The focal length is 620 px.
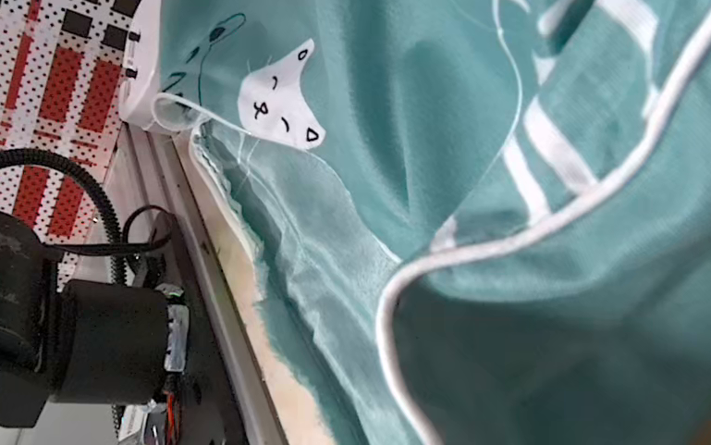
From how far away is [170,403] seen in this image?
339 mm

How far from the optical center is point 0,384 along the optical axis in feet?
0.934

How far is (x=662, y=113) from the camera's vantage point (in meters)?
0.080

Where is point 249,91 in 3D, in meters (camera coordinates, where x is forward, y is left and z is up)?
(0.287, 0.048, 0.056)

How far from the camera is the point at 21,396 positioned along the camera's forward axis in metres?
0.293

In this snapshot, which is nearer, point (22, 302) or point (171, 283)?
point (22, 302)

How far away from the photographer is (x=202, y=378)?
1.048ft

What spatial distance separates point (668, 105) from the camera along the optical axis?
0.260 feet

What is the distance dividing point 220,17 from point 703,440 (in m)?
0.252

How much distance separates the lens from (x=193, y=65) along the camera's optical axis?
12.34 inches

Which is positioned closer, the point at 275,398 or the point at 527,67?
the point at 527,67

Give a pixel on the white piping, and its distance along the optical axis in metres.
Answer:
(701,45), 0.075 metres

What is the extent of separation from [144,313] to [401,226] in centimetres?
20.6

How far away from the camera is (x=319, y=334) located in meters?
0.249

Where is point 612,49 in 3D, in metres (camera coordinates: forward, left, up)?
(0.088, -0.037, 0.023)

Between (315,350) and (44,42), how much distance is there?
0.446m

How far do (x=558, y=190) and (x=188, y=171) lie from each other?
36.5cm

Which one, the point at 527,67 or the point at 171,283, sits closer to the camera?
the point at 527,67
